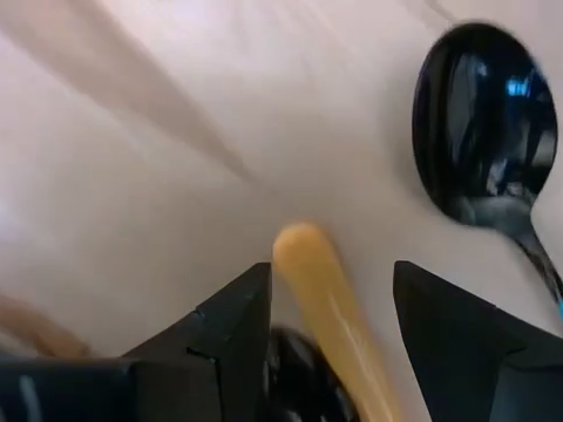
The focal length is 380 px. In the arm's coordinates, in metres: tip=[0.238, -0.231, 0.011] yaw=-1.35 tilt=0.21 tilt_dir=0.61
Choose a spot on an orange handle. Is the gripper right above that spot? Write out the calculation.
Orange handle: at (323, 310)
Where the gripper would land: (336, 261)
Offset right in the picture: about -0.004 m
Offset up in the picture: about -0.017 m
Picture right, in the arm's axes = (cos(yaw), sin(yaw)) = (cos(-1.35), sin(-1.35)) = (0.219, -0.976)
Picture up, in the arm's axes = (-sin(yaw), cos(yaw)) = (0.976, 0.219)
Move = offset right * picture right + offset up * picture up = -0.004 * (0.219, -0.976) + (-0.017) * (0.976, 0.219) = (-0.017, 0.000) m
New position = tip + move = (0.238, -0.231) + (-0.017, 0.000) = (0.221, -0.231) m
Length of the move = sqrt((-0.017)^2 + 0.000^2) = 0.017 m
Lined up (within 0.02 m)? 0.017 < 0.02, so yes
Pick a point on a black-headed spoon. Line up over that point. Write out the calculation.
Black-headed spoon: at (487, 130)
Where the gripper would land: (336, 261)
Offset right in the picture: about 0.040 m
Offset up in the picture: about 0.042 m
Picture right, in the arm's axes = (cos(yaw), sin(yaw)) = (cos(-1.35), sin(-1.35)) = (0.219, -0.976)
Picture up, in the arm's axes = (-sin(yaw), cos(yaw)) = (0.976, 0.219)
Move = offset right * picture right + offset up * picture up = 0.040 * (0.219, -0.976) + 0.042 * (0.976, 0.219) = (0.050, -0.030) m
New position = tip + move = (0.238, -0.231) + (0.050, -0.030) = (0.288, -0.261) m
Length of the move = sqrt(0.050^2 + (-0.030)^2) = 0.058 m
Lined up to begin with (within 0.02 m)? 0.058 >= 0.02, so no
